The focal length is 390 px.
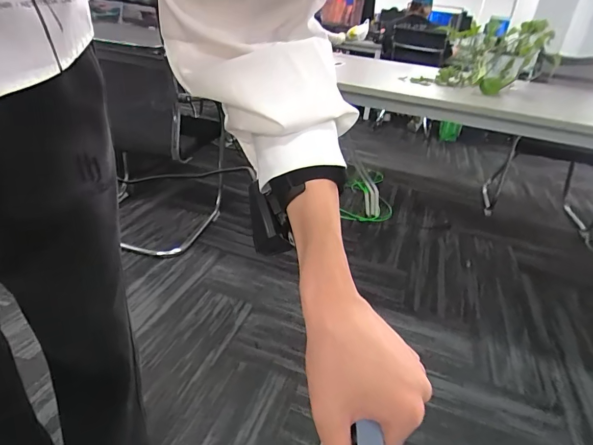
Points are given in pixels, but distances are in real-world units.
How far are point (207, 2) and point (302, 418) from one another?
98.0 cm

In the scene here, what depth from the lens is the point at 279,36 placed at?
321 mm

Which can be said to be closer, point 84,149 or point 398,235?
point 84,149

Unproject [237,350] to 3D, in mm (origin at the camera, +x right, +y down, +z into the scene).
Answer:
(-184, 397, 1204)

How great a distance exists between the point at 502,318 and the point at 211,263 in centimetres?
117.1

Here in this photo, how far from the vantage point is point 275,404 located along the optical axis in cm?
105.8

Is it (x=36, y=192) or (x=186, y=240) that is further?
(x=186, y=240)

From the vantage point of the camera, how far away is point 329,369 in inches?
10.02

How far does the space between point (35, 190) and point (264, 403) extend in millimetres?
835

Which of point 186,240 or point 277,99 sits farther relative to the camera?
point 186,240

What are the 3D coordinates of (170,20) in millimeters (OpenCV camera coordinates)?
(-110, -176, 339)

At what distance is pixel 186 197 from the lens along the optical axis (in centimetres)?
204.9

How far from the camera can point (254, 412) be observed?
103.8cm

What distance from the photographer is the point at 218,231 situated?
5.968ft

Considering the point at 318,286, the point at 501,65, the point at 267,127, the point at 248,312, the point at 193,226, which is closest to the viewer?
the point at 318,286

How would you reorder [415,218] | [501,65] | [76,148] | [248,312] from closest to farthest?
[76,148] < [248,312] < [501,65] < [415,218]

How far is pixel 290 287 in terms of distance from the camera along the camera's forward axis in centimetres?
144.7

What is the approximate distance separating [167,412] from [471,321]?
115.7 centimetres

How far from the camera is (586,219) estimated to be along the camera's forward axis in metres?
2.367

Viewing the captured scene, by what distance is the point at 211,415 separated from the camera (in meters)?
1.014

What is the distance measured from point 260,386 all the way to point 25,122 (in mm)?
909

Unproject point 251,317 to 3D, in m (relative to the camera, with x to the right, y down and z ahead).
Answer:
(-0.155, 0.329, 1.346)

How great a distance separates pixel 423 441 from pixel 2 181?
111.2 centimetres
